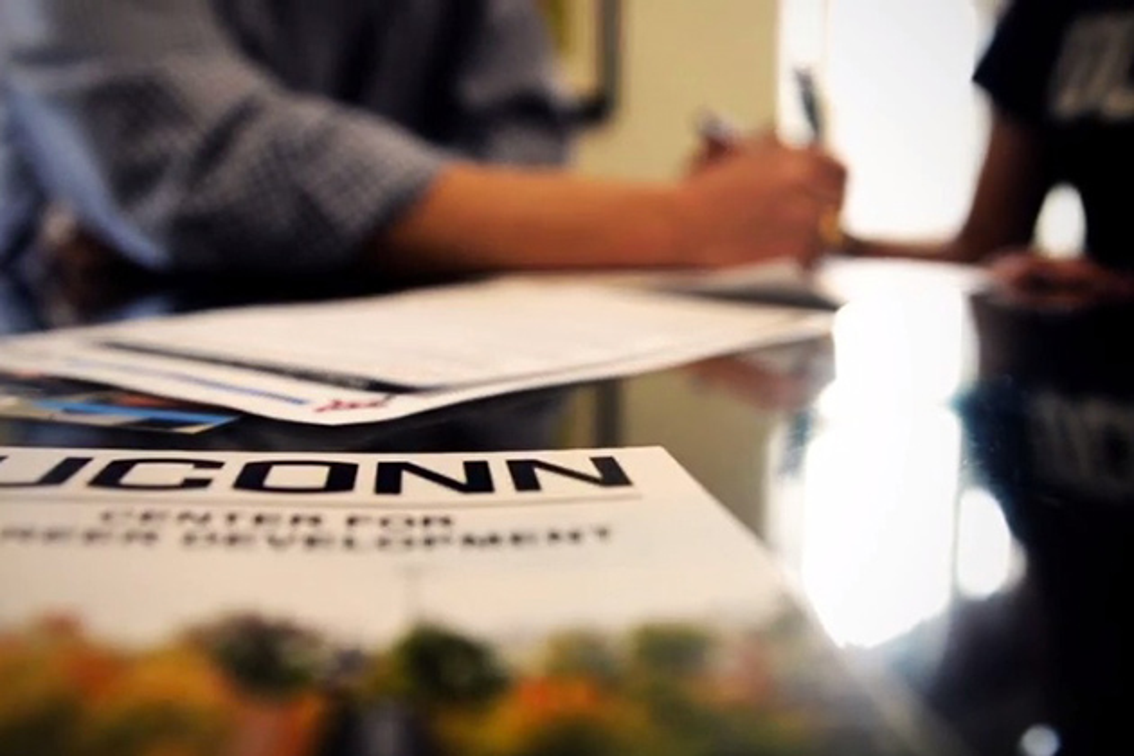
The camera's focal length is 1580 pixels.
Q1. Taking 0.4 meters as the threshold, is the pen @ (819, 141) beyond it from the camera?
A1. yes

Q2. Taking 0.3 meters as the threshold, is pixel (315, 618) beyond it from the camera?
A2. yes

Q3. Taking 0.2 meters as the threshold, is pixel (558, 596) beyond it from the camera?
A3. yes

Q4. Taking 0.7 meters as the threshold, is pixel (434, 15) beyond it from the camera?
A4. yes

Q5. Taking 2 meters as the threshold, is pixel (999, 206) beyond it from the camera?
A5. no

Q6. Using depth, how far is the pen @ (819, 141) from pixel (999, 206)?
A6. Roughly 32.5 centimeters.

